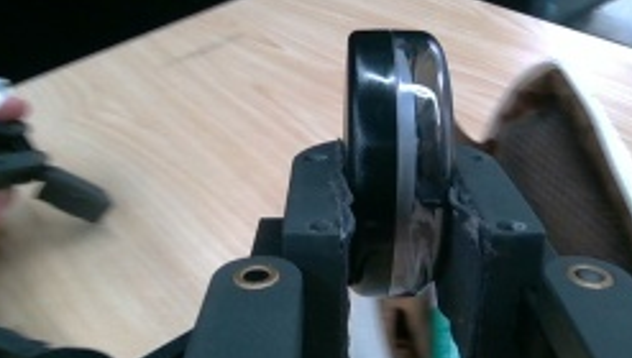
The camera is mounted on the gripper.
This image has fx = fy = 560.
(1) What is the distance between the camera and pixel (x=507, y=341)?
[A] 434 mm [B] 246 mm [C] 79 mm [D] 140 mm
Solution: C
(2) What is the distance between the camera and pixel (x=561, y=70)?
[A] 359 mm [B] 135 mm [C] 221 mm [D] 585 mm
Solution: C
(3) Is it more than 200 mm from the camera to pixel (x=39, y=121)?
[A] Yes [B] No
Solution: A
